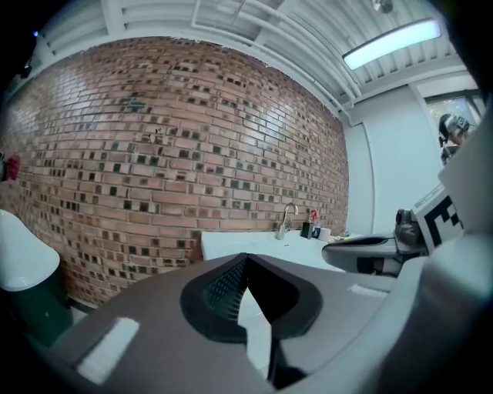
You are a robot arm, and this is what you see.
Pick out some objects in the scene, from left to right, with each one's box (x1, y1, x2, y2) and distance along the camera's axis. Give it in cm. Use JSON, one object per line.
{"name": "silver faucet", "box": [277, 202, 298, 240], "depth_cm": 75.2}
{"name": "black container", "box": [300, 222, 314, 239], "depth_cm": 82.0}
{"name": "white cup", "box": [319, 228, 331, 242], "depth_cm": 78.7}

